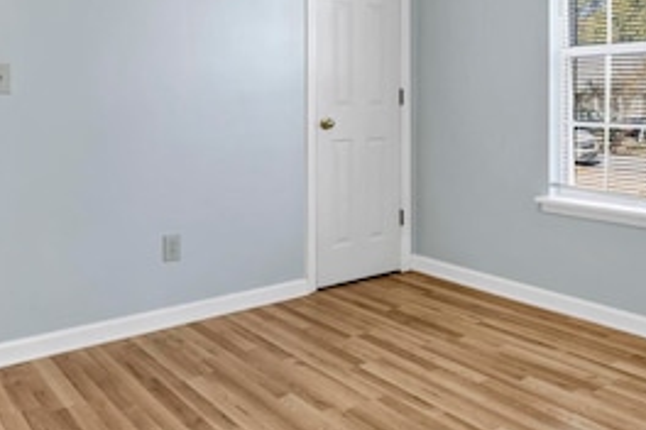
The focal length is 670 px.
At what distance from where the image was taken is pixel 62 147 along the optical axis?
322 centimetres

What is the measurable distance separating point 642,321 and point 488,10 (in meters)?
1.91

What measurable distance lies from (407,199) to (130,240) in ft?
5.86

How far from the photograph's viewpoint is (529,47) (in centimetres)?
352

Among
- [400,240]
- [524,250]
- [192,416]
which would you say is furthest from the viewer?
[400,240]

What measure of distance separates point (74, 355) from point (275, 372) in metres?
0.95

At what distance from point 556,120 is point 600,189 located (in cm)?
44

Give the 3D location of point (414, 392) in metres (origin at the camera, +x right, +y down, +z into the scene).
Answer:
(0.38, 0.68, 2.74)

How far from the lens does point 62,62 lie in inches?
124

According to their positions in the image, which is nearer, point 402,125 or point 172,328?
point 172,328

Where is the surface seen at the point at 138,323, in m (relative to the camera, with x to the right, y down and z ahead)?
(-0.86, 0.49, 3.53)

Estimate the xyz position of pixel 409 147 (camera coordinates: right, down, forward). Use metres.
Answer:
(0.60, -0.46, 4.41)

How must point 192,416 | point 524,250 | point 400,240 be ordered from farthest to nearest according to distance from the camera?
point 400,240
point 524,250
point 192,416

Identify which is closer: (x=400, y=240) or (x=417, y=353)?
(x=417, y=353)

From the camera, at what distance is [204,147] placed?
11.9 feet

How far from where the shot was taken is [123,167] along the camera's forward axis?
134 inches

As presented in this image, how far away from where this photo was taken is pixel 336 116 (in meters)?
4.07

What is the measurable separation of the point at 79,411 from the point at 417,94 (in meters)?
2.67

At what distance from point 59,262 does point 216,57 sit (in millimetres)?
1231

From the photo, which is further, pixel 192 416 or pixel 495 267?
pixel 495 267

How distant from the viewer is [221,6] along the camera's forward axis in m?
3.54

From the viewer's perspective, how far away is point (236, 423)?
257 cm

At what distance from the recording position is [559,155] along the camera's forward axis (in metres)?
3.53
